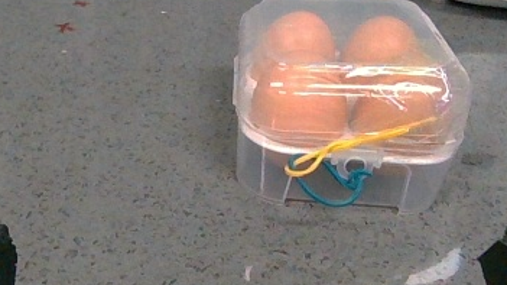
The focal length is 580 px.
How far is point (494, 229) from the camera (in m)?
0.250
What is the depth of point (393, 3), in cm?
29.1
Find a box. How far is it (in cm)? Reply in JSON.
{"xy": [351, 88], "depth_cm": 23.6}
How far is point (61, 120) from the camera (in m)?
0.305
